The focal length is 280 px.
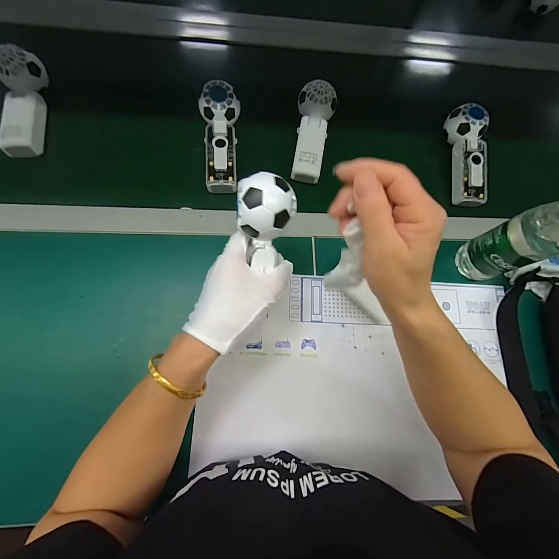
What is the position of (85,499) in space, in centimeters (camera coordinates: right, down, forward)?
(-16.2, 18.3, 23.1)

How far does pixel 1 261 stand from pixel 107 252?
21.8cm

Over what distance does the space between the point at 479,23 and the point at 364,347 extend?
3.200ft

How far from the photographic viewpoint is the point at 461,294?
1.371 feet

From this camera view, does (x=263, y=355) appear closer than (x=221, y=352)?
No

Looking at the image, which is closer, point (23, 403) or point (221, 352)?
point (221, 352)

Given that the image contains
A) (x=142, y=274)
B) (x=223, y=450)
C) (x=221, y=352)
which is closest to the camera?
(x=221, y=352)

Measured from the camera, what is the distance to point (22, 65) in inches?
16.37

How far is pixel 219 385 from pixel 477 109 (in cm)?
58.6

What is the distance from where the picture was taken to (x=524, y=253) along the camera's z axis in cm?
33.3

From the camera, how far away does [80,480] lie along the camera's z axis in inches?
9.21

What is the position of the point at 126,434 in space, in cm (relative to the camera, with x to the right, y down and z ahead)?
(-13.6, 13.7, 24.5)

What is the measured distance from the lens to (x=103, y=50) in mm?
574

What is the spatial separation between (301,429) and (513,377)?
0.306m

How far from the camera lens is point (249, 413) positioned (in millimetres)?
351

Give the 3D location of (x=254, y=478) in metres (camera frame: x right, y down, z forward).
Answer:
(-0.019, 0.151, 0.210)

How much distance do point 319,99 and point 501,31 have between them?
69.2cm

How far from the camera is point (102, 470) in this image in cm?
24.0

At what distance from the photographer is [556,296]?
1.310ft

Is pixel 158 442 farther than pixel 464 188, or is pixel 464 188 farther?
pixel 464 188

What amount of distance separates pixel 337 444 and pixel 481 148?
0.506 metres

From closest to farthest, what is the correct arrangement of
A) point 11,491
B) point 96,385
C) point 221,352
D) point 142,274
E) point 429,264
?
point 429,264 < point 221,352 < point 11,491 < point 96,385 < point 142,274

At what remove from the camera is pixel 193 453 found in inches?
13.05
